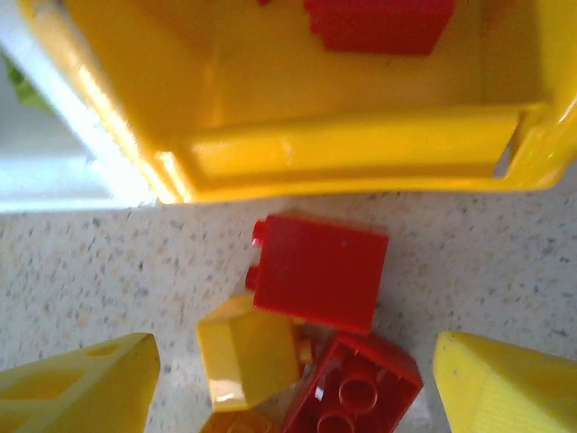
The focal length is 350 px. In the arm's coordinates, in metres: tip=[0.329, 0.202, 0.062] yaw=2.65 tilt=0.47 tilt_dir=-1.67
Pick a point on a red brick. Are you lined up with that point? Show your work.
Red brick: at (317, 271)
Going straight down, the gripper lands at: (306, 327)
Offset right in the image: about 0.004 m
Offset up in the image: about 0.018 m
Image right, in the arm's axes = (cos(yaw), sin(yaw)) = (cos(2.65), sin(2.65)) = (-0.882, 0.472)
Image up, in the arm's axes = (-sin(yaw), cos(yaw)) = (-0.472, -0.882)
Move = offset right * image right + offset up * image up = 0.004 * (-0.882, 0.472) + 0.018 * (-0.472, -0.882) = (-0.012, -0.014) m
New position = tip + move = (0.329, 0.202) + (-0.012, -0.014) = (0.317, 0.188) m
Distance to move = sqrt((-0.012)^2 + (-0.014)^2) = 0.018 m
Lined up (within 0.02 m)? 0.018 < 0.02, so yes
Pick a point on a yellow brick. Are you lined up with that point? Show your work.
Yellow brick: at (248, 353)
Going straight down, the gripper lands at: (306, 327)
Offset right in the image: about -0.021 m
Offset up in the image: about -0.011 m
Image right, in the arm's axes = (cos(yaw), sin(yaw)) = (cos(2.65), sin(2.65)) = (-0.882, 0.472)
Image up, in the arm's axes = (-sin(yaw), cos(yaw)) = (-0.472, -0.882)
Move = offset right * image right + offset up * image up = -0.021 * (-0.882, 0.472) + (-0.011) * (-0.472, -0.882) = (0.024, 0.000) m
New position = tip + move = (0.329, 0.202) + (0.024, 0.000) = (0.353, 0.202) m
Distance to move = sqrt(0.024^2 + 0.000^2) = 0.024 m
Lined up (within 0.02 m)? 0.024 >= 0.02, so no
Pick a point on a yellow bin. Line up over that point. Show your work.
Yellow bin: at (343, 149)
Going straight down, the gripper lands at: (306, 327)
Offset right in the image: about 0.012 m
Offset up in the image: about 0.054 m
Image right, in the arm's axes = (cos(yaw), sin(yaw)) = (cos(2.65), sin(2.65)) = (-0.882, 0.472)
Image up, in the arm's axes = (-sin(yaw), cos(yaw)) = (-0.472, -0.882)
Move = offset right * image right + offset up * image up = 0.012 * (-0.882, 0.472) + 0.054 * (-0.472, -0.882) = (-0.036, -0.042) m
New position = tip + move = (0.329, 0.202) + (-0.036, -0.042) = (0.293, 0.160) m
Distance to move = sqrt((-0.036)^2 + (-0.042)^2) = 0.055 m
Lined up to begin with (within 0.02 m)? 0.055 >= 0.02, so no
